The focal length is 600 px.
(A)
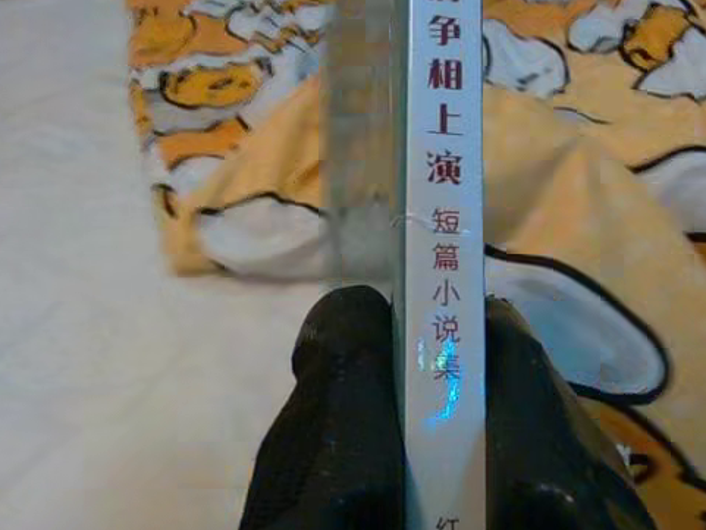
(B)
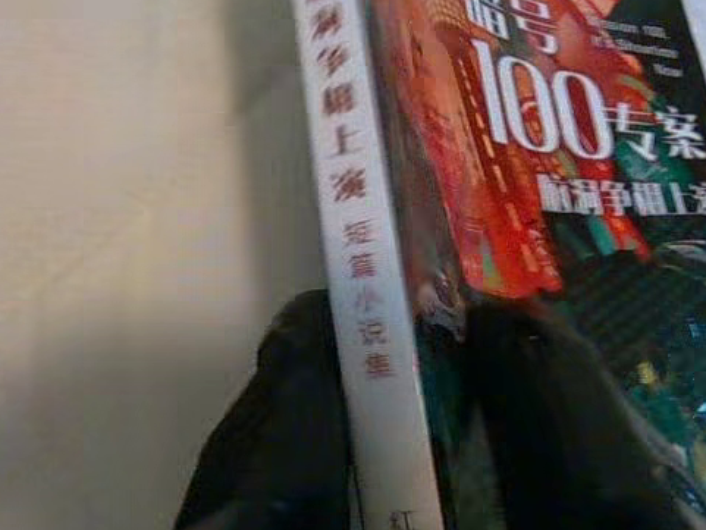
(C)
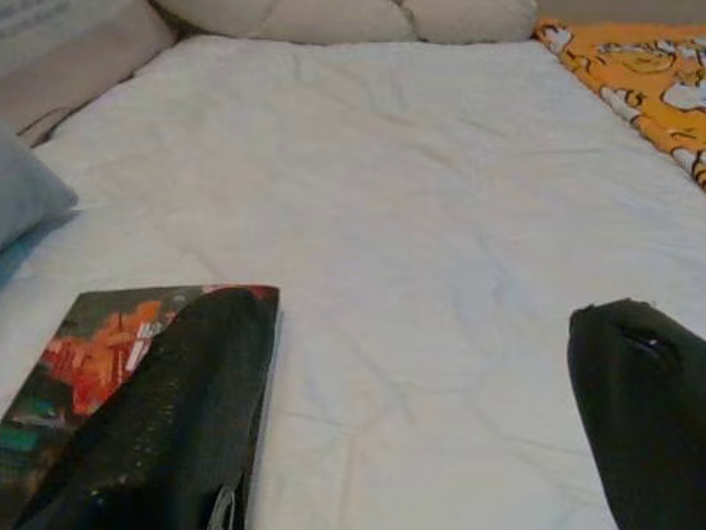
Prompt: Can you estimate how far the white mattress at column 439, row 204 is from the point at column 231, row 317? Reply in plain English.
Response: Around 49.0 centimeters.

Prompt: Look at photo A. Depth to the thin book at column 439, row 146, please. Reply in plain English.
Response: 7.5 centimeters, roughly.

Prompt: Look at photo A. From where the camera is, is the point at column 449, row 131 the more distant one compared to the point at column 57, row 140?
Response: Nope

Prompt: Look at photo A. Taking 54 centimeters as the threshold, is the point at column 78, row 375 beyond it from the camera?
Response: Nope

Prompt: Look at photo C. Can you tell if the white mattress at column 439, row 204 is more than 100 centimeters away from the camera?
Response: Nope

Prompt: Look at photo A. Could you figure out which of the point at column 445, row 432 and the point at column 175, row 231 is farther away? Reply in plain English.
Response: I think the point at column 175, row 231.

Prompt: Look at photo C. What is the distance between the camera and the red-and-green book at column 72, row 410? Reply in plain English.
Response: Roughly 33.0 centimeters from the viewpoint.

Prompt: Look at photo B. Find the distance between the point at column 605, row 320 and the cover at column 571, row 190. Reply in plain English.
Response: Just about 2.9 centimeters.

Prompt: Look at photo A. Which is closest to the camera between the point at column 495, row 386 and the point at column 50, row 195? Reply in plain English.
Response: the point at column 495, row 386

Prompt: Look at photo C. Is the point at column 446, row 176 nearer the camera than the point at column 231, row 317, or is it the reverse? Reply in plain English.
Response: The point at column 231, row 317 is nearer the lens.

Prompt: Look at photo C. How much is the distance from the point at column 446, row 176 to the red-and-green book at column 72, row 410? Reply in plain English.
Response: Around 41.3 centimeters.

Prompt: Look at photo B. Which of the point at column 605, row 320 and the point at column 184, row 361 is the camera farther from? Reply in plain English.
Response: That's the point at column 605, row 320.

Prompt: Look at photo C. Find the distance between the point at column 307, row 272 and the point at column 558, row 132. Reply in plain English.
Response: About 41.4 centimeters apart.

